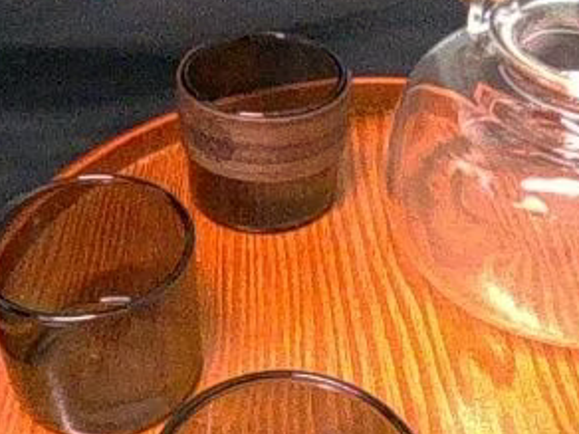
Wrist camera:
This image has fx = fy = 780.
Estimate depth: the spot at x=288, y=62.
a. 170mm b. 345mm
b
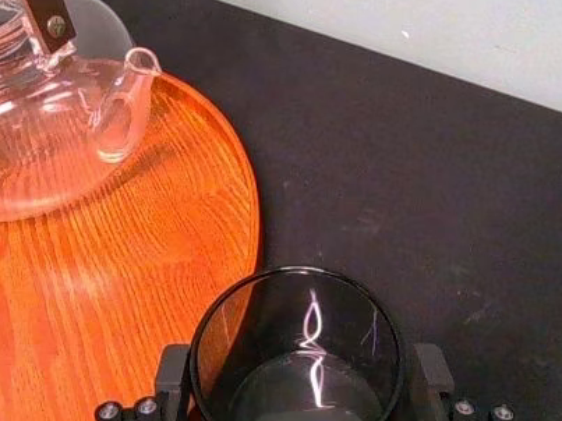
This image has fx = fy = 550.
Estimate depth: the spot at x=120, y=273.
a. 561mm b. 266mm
b
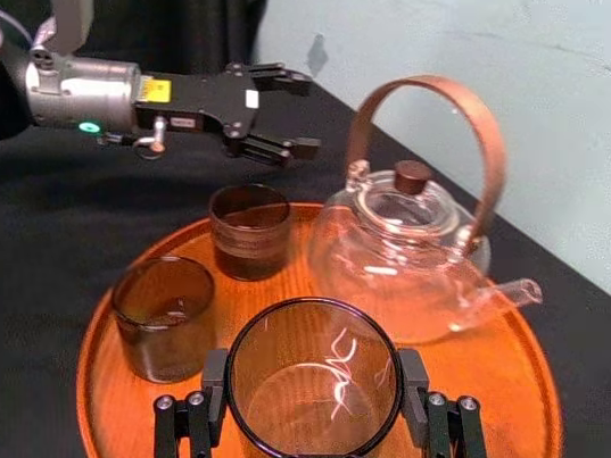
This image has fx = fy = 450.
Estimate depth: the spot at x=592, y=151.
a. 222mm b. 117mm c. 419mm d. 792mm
c
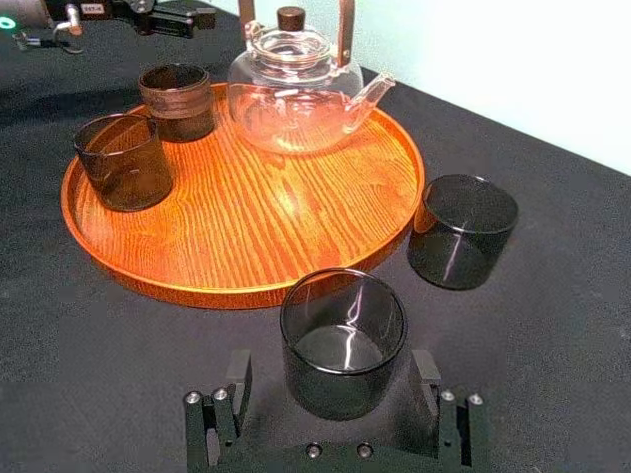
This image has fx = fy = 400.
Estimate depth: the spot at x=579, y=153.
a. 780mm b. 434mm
b
